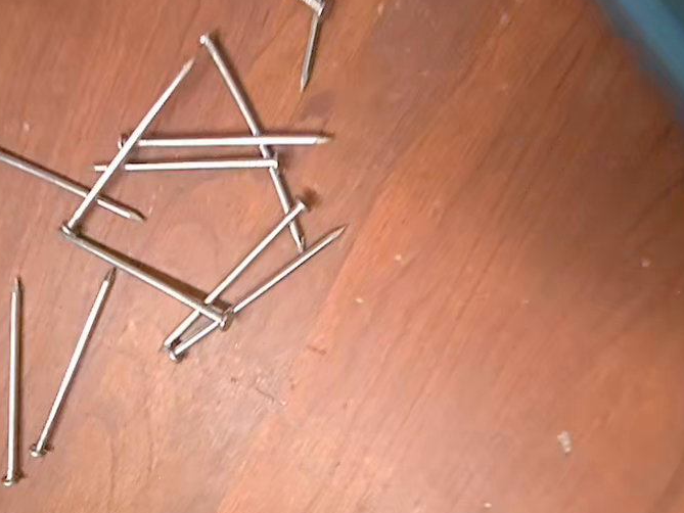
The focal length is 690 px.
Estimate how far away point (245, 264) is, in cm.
22.9
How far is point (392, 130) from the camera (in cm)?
21.4
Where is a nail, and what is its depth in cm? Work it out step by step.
Location: (38, 447)
Edge pixels: (36, 456), (115, 268)
Span in the image = √((115 − 36)² + (456 − 268)²) = 204 px
True span ≈ 7.3 cm
Distance = focal length × true span ÷ span in the image = 690 × 7.3 ÷ 204 = 24.7 cm
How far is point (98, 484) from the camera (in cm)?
25.4
